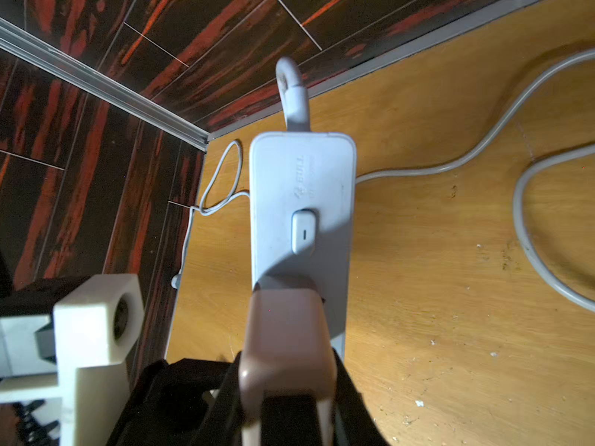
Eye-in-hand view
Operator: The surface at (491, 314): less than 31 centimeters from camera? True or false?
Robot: true
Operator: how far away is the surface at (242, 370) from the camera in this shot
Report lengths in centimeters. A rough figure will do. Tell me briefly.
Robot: The distance between the lens and the surface at (242, 370) is 7 centimeters.
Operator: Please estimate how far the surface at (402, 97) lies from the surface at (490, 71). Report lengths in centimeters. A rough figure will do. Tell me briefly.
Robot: The Euclidean distance from the surface at (402, 97) to the surface at (490, 71) measures 9 centimeters.
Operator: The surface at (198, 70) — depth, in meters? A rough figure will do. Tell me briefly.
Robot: Looking through the camera, the surface at (198, 70) is about 0.46 meters away.
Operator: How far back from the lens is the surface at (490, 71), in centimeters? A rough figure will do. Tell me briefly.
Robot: From the lens, the surface at (490, 71) is about 28 centimeters away.
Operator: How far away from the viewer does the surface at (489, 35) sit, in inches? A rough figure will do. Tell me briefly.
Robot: From the viewpoint of this photo, the surface at (489, 35) is 11 inches away.
